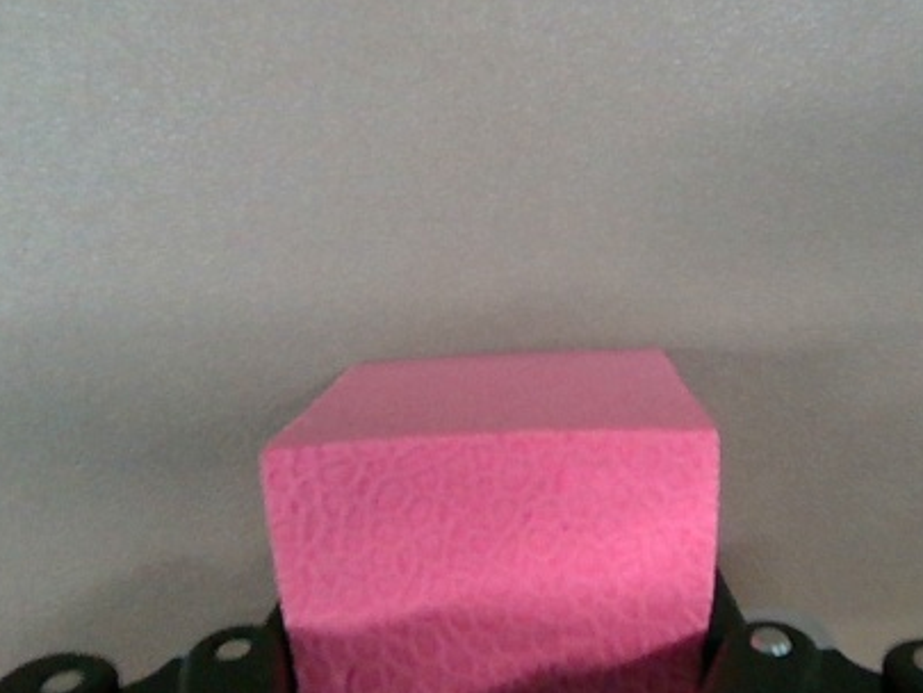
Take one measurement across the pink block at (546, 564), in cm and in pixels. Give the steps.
Actual size ≈ 5.6 cm
Edge pixels: (276, 564), (712, 564)
Apparent size = 712 - 276 = 436 px
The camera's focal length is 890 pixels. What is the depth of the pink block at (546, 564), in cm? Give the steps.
Depth = focal length · actual size / apparent size = 890 · 5.6 / 436 = 11.4 cm
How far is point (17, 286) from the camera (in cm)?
16.9
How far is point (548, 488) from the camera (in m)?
0.113
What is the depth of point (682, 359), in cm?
17.3
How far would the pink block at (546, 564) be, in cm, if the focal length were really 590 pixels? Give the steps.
Depth = focal length · actual size / apparent size = 590 · 5.6 / 436 = 7.6 cm
